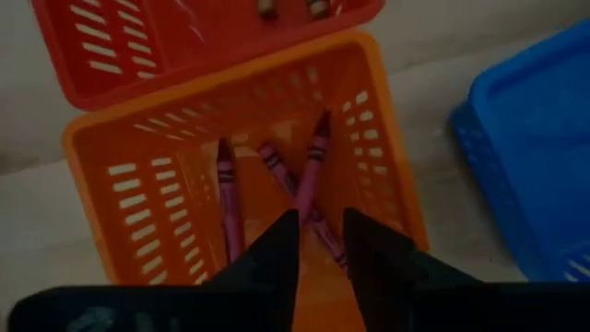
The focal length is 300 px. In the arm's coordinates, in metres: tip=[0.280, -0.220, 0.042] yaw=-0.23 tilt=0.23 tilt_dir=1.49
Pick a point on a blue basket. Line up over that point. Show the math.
Blue basket: pixel (521, 123)
Going straight down, the gripper lands at: (320, 194)
Gap right in the picture ≈ 0.098 m
Gap up in the picture ≈ 0.036 m
Picture right, in the arm's axes = (cos(yaw), sin(yaw)) = (cos(-0.23), sin(-0.23)) = (0.974, -0.228)
Picture up, in the arm's axes = (-sin(yaw), cos(yaw)) = (0.228, 0.974)
Move = gap right · picture right + gap up · picture up = 0.098 · (0.974, -0.228) + 0.036 · (0.228, 0.974) = (0.104, 0.013) m
Goal = tip + move = (0.280, -0.220) + (0.104, 0.013) = (0.384, -0.207) m
Length of the move = √(0.104² + 0.013²) = 0.105 m
Lined up to begin with (within 0.02 m)? 0.105 ≥ 0.02, so no
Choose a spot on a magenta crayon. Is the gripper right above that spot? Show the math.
Magenta crayon: pixel (226, 171)
Going straight down, the gripper lands at: (320, 194)
Gap right in the picture ≈ -0.048 m
Gap up in the picture ≈ 0.012 m
Picture right, in the arm's axes = (cos(yaw), sin(yaw)) = (cos(-0.23), sin(-0.23)) = (0.974, -0.228)
Picture up, in the arm's axes = (-sin(yaw), cos(yaw)) = (0.228, 0.974)
Move = gap right · picture right + gap up · picture up = -0.048 · (0.974, -0.228) + 0.012 · (0.228, 0.974) = (-0.044, 0.023) m
Goal = tip + move = (0.280, -0.220) + (-0.044, 0.023) = (0.236, -0.197) m
Length of the move = √((-0.044)² + 0.023²) = 0.050 m
Lined up (within 0.02 m)? 0.050 ≥ 0.02, so no
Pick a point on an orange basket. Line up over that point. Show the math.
Orange basket: pixel (142, 144)
Going straight down, the gripper lands at: (320, 194)
Gap right in the picture ≈ -0.078 m
Gap up in the picture ≈ 0.027 m
Picture right, in the arm's axes = (cos(yaw), sin(yaw)) = (cos(-0.23), sin(-0.23)) = (0.974, -0.228)
Picture up, in the arm's axes = (-sin(yaw), cos(yaw)) = (0.228, 0.974)
Move = gap right · picture right + gap up · picture up = -0.078 · (0.974, -0.228) + 0.027 · (0.228, 0.974) = (-0.070, 0.044) m
Goal = tip + move = (0.280, -0.220) + (-0.070, 0.044) = (0.210, -0.176) m
Length of the move = √((-0.070)² + 0.044²) = 0.083 m
Lined up to begin with (within 0.02 m)? 0.083 ≥ 0.02, so no
